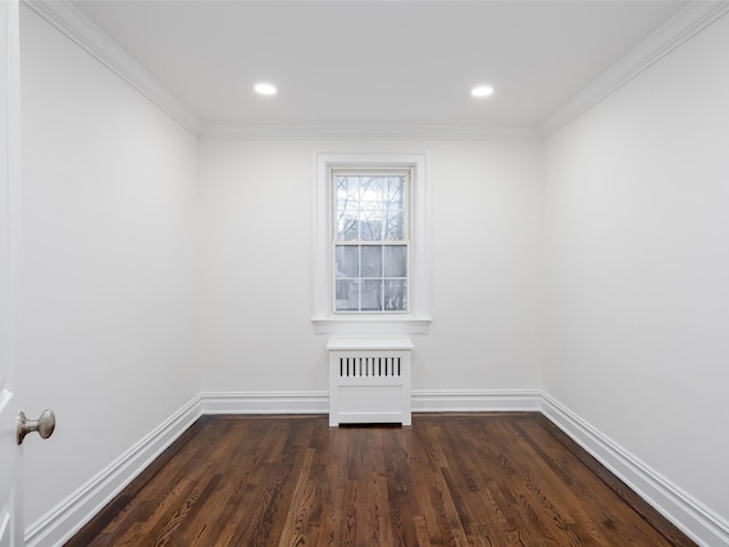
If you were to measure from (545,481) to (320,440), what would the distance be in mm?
1583

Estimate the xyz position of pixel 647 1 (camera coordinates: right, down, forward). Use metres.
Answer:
(1.35, -1.30, 1.96)

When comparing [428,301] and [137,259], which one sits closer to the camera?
[137,259]

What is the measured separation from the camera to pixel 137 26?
7.37 ft

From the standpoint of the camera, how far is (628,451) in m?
2.50

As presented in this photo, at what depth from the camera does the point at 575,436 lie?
311 centimetres

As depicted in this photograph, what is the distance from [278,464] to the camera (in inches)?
111

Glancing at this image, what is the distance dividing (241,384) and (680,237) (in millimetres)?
3407

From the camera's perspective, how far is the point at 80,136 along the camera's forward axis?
2.20 metres

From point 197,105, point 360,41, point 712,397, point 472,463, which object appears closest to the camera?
point 712,397

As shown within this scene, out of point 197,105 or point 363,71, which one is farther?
point 197,105

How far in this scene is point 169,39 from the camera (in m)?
2.36

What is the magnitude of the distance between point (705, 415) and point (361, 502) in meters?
1.78

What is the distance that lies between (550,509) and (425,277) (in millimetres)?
1996

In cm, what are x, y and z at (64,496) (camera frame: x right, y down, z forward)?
(-145, 108, 208)

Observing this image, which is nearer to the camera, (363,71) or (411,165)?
(363,71)

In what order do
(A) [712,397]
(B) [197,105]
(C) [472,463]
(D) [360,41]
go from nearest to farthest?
1. (A) [712,397]
2. (D) [360,41]
3. (C) [472,463]
4. (B) [197,105]

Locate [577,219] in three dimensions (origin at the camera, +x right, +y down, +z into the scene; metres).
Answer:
(1.61, -0.41, 3.13)

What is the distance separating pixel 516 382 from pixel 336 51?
305 centimetres

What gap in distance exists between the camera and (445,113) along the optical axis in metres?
3.39

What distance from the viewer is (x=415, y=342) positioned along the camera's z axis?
379 cm

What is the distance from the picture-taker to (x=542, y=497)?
2.37 meters

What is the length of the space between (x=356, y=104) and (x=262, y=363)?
7.64 ft
